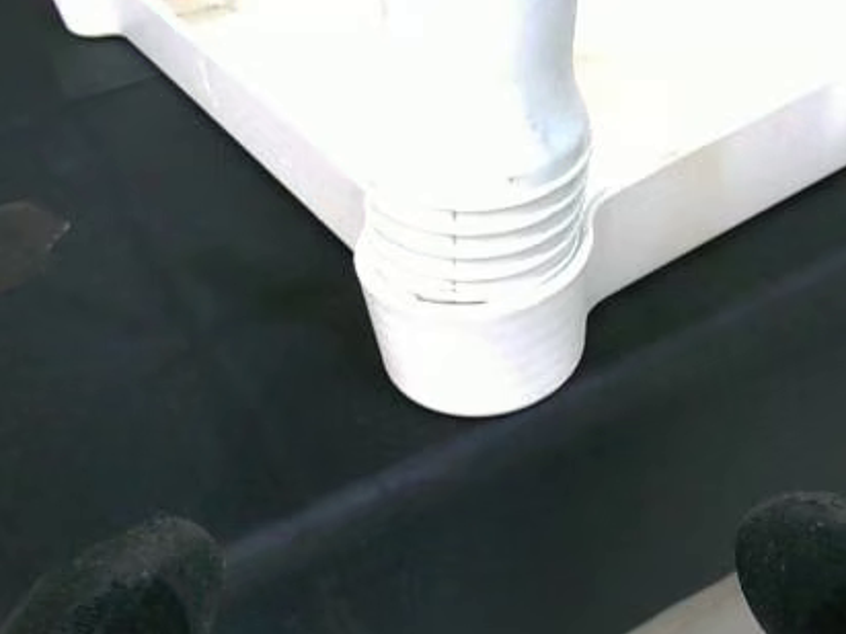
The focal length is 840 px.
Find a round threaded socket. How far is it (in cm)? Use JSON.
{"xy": [483, 312], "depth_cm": 20.8}
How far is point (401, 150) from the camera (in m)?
0.18
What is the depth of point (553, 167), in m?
0.18
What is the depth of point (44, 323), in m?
0.30
